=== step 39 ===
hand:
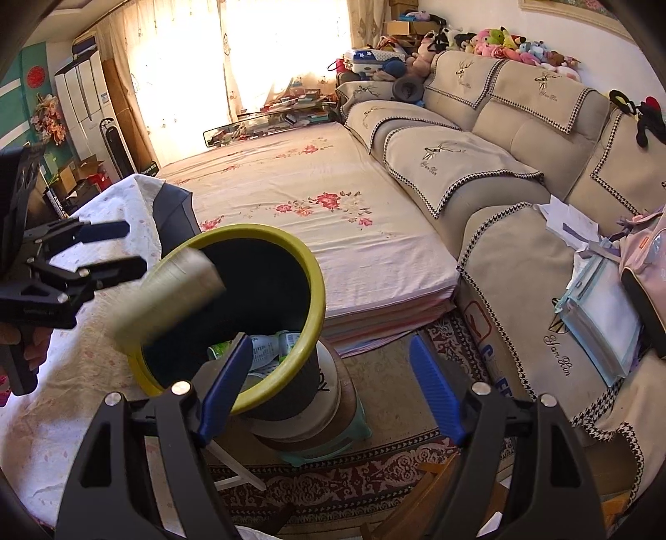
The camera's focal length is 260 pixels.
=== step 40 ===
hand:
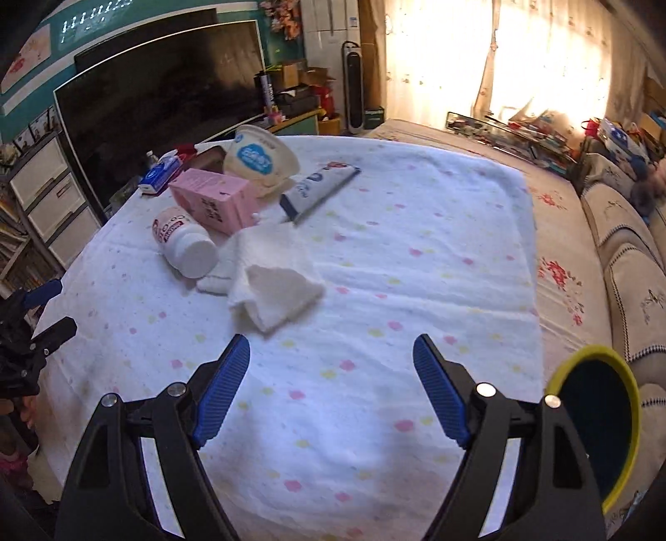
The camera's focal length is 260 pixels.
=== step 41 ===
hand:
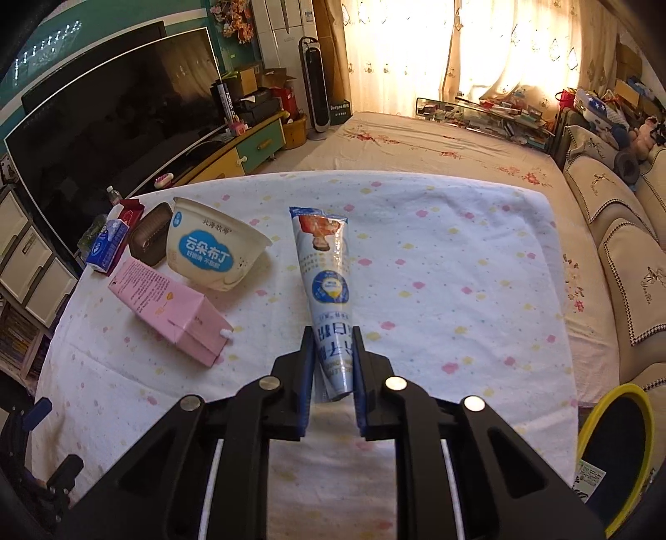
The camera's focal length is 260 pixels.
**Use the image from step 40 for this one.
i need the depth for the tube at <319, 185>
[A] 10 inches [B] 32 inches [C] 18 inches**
A

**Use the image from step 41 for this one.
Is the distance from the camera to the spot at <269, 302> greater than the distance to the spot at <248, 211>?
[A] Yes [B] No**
B

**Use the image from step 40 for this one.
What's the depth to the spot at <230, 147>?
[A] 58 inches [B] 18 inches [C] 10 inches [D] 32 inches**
C

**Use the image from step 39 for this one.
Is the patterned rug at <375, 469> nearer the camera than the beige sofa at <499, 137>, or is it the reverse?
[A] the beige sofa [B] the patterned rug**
B

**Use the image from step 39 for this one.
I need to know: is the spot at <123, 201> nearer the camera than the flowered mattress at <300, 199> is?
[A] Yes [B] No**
A

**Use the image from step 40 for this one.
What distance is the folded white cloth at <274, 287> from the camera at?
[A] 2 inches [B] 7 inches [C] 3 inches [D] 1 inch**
B

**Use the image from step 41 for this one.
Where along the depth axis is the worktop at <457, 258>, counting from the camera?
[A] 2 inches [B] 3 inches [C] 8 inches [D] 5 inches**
C

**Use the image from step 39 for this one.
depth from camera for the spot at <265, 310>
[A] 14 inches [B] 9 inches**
A

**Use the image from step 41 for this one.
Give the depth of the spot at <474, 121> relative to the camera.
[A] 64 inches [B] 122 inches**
A

